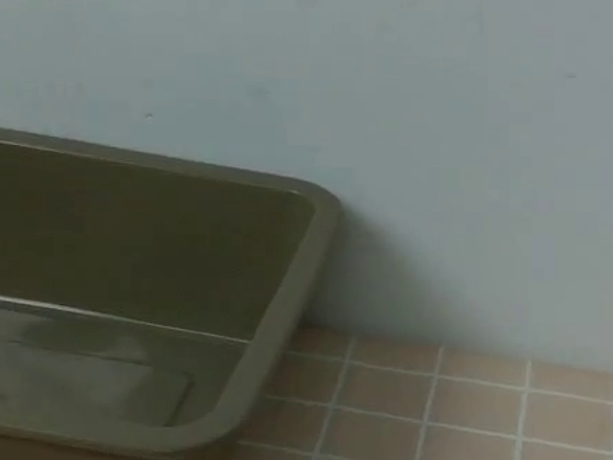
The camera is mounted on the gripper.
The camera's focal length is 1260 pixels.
- Compute the depth of the spot at pixel (397, 326) in camera coordinates.
A. 0.70 metres
B. 0.33 metres
- A
- Checking: how far is the spot at pixel (566, 103) from my camera right now?
A. 0.43 metres
B. 1.27 metres
C. 0.88 metres
D. 0.61 metres
- D
- Not the pixel distance, the real one: how far is the spot at pixel (566, 103) from the spot at pixel (397, 326)?
A. 0.75 metres
B. 0.35 metres
C. 0.16 metres
D. 1.63 metres
- C
- I'd like the distance from the camera to the spot at pixel (312, 11).
A. 0.62 metres
B. 1.32 metres
- A
- The spot at pixel (525, 392) — depth?
A. 0.35 metres
B. 0.65 metres
C. 1.24 metres
- B
